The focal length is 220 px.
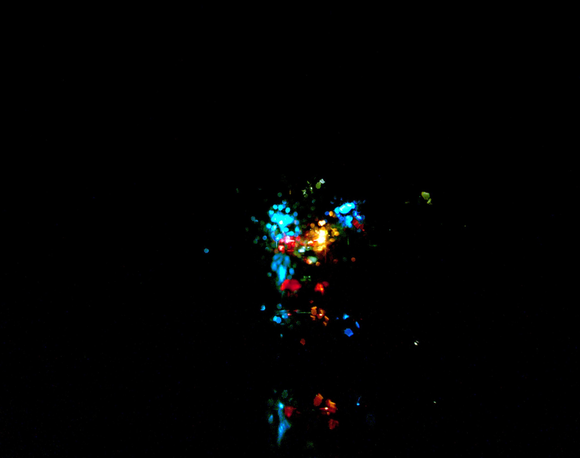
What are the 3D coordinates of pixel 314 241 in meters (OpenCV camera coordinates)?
(0.88, 0.58, 9.24)

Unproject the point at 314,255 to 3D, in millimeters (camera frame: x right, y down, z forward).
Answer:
(850, 1181, 9175)

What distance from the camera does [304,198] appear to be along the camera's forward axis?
1638 inches

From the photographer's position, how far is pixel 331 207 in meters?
40.6

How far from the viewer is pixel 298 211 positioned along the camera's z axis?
41.8m

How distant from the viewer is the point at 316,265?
357 inches

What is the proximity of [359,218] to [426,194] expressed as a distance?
4146 cm

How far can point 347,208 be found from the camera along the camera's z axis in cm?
4024

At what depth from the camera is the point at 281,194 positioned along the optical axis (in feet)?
139

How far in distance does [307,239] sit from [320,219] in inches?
1270

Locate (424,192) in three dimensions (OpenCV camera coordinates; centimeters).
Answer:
(389, -102, 645)

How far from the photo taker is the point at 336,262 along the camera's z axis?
30.2 feet

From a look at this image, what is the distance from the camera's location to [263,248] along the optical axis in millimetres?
17827

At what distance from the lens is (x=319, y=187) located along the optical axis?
41386 mm

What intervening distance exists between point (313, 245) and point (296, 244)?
712mm
